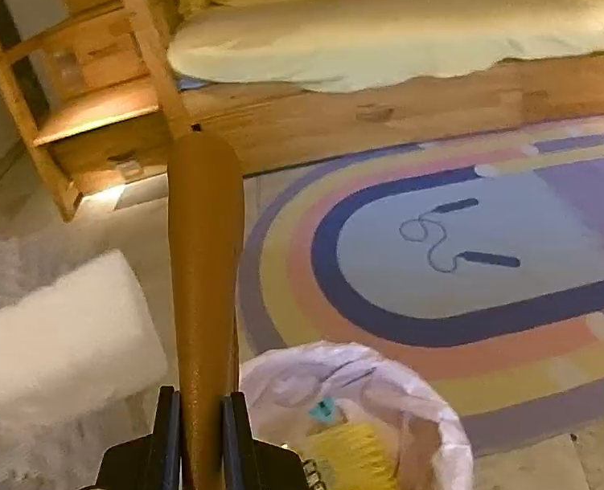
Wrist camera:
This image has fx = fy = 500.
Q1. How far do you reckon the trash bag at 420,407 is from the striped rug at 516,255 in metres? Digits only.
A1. 0.64

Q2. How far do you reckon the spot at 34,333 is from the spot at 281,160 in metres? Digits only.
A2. 1.22

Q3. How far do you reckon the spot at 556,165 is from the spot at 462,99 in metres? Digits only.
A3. 0.32

